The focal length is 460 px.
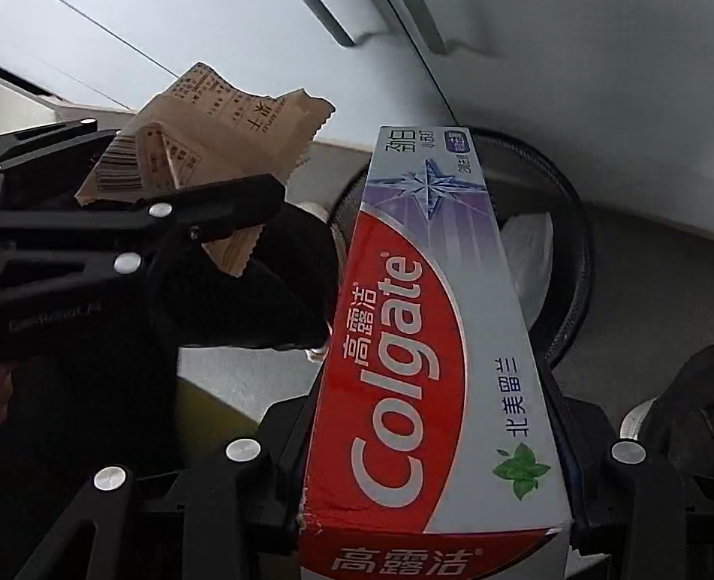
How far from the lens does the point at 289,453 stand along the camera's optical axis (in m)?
0.086

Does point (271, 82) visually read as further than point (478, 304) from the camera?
Yes

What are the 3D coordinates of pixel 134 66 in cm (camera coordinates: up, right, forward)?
(30.9, -33.6, 55.9)

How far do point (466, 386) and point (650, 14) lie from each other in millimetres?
211

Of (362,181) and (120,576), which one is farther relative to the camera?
(362,181)

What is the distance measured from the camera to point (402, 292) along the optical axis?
0.386 feet

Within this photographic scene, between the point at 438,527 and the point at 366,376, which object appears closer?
the point at 438,527

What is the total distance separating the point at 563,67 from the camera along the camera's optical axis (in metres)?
0.256

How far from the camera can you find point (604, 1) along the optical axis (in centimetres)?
17.3

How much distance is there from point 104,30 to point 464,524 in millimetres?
603

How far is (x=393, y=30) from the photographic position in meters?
0.291

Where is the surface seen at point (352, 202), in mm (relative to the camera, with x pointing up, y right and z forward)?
(84, -5, 439)

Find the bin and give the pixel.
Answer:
(576, 241)

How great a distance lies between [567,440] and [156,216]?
0.118 m

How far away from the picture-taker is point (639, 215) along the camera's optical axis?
50.3 cm

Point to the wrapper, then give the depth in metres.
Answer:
[200,151], 0.146 metres

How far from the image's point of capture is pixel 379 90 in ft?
1.357

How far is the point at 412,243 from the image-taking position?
0.134 metres

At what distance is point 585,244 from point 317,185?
1.692 feet
